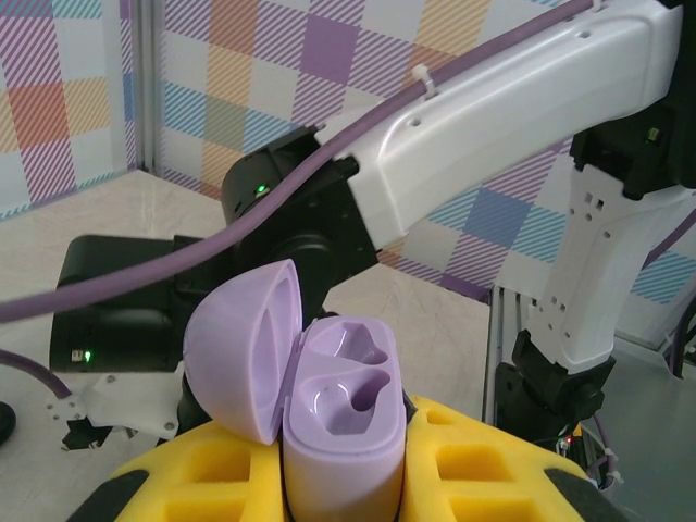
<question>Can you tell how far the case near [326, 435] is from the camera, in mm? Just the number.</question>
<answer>64</answer>
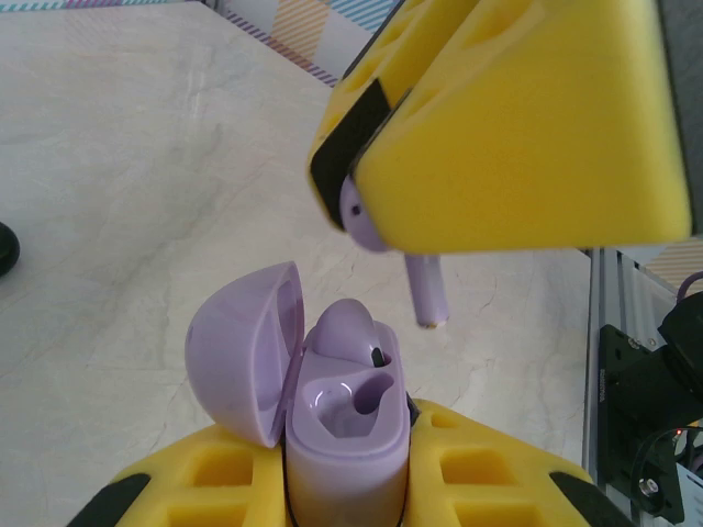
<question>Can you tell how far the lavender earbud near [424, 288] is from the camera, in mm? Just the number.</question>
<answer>78</answer>
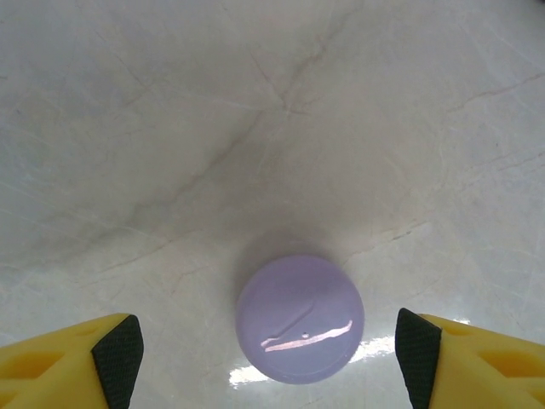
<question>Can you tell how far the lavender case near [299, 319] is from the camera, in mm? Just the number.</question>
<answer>120</answer>
